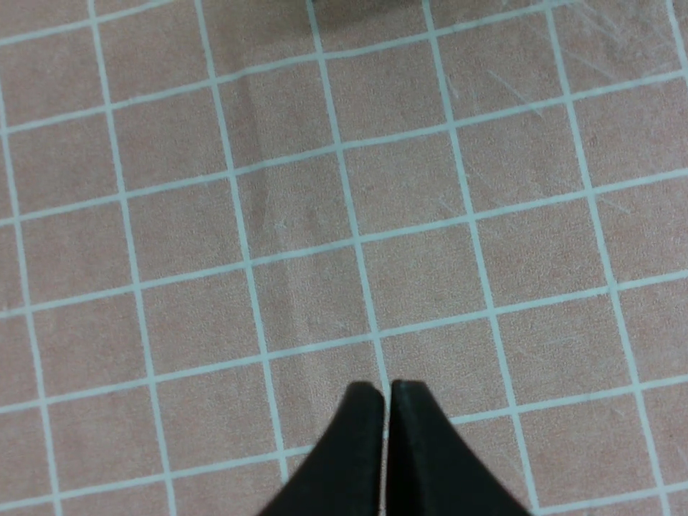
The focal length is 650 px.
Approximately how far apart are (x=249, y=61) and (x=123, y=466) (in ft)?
0.585

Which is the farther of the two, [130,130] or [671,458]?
[130,130]

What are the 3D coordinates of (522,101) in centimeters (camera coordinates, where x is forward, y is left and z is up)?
(26.5, -7.4, 6.5)

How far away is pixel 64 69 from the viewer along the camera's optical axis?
29.3 cm

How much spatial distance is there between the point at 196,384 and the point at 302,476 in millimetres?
199

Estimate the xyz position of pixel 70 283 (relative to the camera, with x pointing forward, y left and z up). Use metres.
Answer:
(0.283, 0.116, -0.011)

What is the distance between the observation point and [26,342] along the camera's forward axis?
0.283 m

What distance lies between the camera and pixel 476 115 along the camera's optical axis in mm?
267

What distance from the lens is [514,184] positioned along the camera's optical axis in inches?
10.33

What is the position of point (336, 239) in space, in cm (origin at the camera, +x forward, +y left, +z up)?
(26.9, 0.3, 0.8)

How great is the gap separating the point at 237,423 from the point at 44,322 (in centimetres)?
9.4

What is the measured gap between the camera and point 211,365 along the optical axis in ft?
0.891

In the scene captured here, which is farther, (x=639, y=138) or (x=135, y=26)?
(x=135, y=26)

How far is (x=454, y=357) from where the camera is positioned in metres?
0.259

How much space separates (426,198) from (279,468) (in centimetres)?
12.6

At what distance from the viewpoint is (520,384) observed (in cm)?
25.4

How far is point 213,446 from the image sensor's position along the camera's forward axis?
0.268 m

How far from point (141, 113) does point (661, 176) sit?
0.219 metres

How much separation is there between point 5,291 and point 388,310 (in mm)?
165

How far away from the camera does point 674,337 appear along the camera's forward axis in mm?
249
